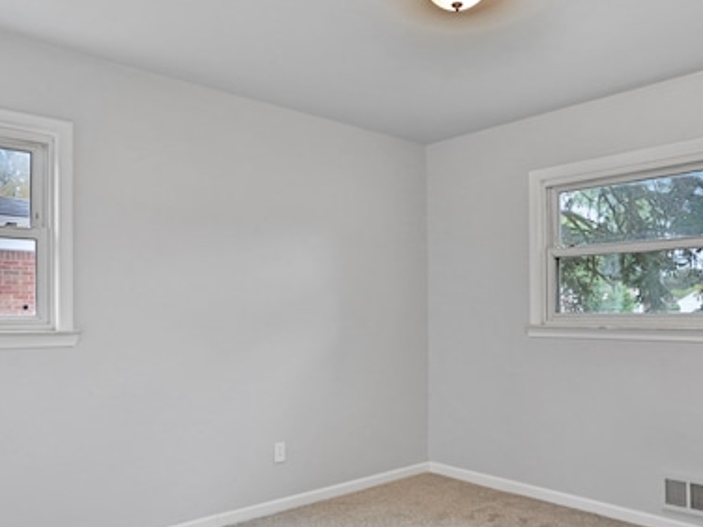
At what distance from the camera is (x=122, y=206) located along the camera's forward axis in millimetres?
3247

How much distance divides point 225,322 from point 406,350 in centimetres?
145

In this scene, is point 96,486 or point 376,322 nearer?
point 96,486

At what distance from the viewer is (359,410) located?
4195 mm

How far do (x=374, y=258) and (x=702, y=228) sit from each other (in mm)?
1971

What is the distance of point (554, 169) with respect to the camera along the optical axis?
3.91 metres

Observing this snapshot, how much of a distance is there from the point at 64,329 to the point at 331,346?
5.34 feet

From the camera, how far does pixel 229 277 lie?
11.9ft

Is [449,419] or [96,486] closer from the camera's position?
[96,486]

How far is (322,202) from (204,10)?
158cm

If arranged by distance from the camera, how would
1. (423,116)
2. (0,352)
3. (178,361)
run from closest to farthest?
(0,352), (178,361), (423,116)

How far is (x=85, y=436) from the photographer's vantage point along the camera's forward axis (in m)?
3.05

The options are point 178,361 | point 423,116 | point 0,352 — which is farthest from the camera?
point 423,116

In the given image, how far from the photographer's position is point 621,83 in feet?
11.4

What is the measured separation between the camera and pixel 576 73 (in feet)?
11.0

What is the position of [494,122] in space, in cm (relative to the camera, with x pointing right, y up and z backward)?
(92, 90, -418)

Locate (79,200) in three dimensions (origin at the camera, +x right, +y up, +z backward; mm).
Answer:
(-1278, 288, -3110)

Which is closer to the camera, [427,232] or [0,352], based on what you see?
[0,352]

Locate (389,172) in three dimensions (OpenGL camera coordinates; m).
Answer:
(0.27, 0.62, -4.50)

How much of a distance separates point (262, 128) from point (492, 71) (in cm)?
134

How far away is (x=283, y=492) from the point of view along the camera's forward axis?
3.74 m

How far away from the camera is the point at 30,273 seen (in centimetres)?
303

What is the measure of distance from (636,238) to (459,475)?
1.96 metres
